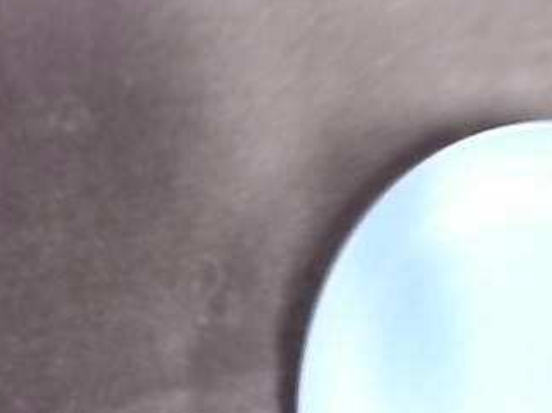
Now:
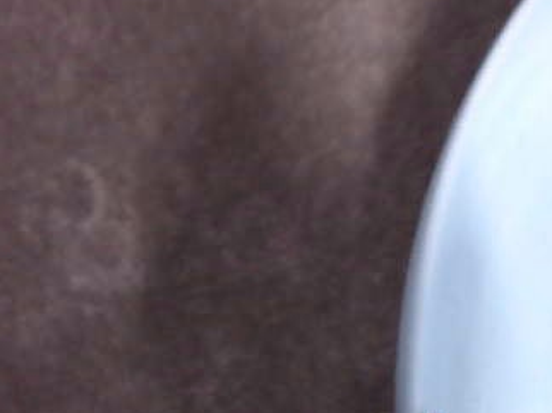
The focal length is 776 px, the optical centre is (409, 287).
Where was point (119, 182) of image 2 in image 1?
[227, 265]
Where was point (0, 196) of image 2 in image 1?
[162, 266]
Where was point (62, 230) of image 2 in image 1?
[198, 292]
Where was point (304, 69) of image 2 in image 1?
[333, 214]
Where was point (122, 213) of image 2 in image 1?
[227, 282]
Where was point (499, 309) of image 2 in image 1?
[435, 353]
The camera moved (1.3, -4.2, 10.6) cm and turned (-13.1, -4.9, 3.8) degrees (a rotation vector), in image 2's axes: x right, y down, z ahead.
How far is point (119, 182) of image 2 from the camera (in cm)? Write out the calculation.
Same point in image 1: (227, 265)
Lens distortion: small
Corrected for the turn = (227, 265) rotated by (13.1, 4.9, -3.8) degrees = (284, 95)
Parallax in x = 284 - 119 = 165 px
Pixels from centre = 284 - 409 = -125 px
Depth = (focal length * move right - pixels from centre * move ahead) / parallax = (776 * 1.3 - (-125) * 10.6) / 165 = (1008.8 - (-1325)) / 165 = 2333.8 / 165 = 14.1 cm
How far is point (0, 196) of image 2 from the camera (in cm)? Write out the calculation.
Same point in image 1: (162, 266)
Lens distortion: small
Corrected for the turn = (162, 266) rotated by (13.1, 4.9, -3.8) degrees = (220, 101)
Parallax in x = 220 - 0 = 220 px
Pixels from centre = 220 - 409 = -189 px
Depth = (focal length * move right - pixels from centre * move ahead) / parallax = (776 * 1.3 - (-189) * 10.6) / 220 = (1008.8 - (-2003.4)) / 220 = 3012.2 / 220 = 13.7 cm
